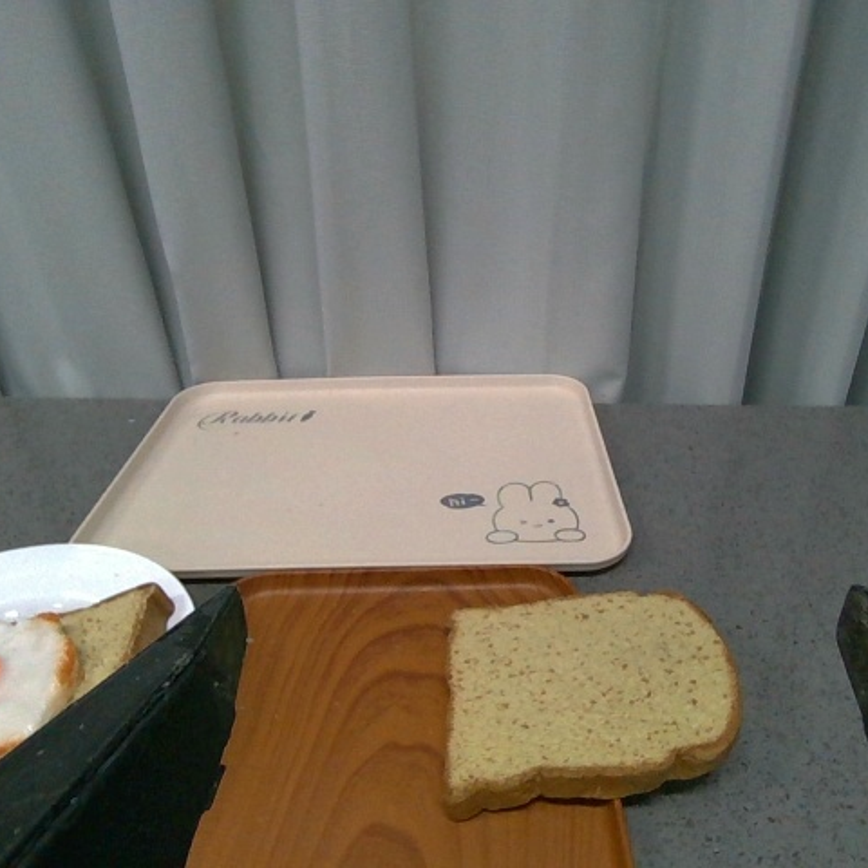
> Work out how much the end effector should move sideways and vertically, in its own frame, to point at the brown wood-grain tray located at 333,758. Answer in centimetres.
left by 7.5 cm, down by 23.8 cm
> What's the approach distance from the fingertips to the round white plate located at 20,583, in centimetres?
25.3 cm
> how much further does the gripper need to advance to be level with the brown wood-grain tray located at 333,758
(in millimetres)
149 mm
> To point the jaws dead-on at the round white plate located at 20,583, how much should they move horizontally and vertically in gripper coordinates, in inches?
left by 11.0 in, down by 8.7 in
